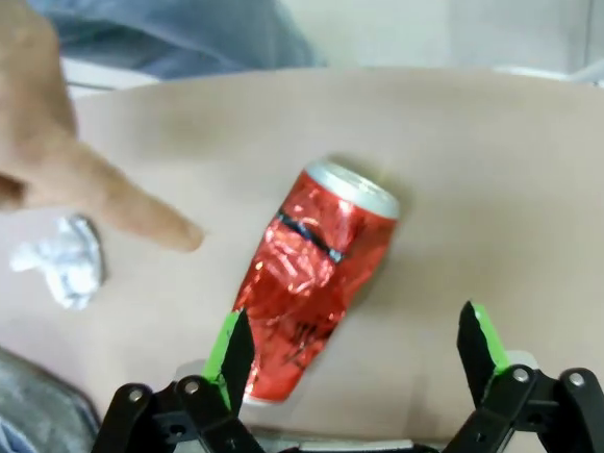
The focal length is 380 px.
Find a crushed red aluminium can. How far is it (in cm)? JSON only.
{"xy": [327, 238], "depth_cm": 16.2}
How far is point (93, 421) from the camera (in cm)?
26.1
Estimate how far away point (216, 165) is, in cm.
21.1
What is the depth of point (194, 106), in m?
0.210
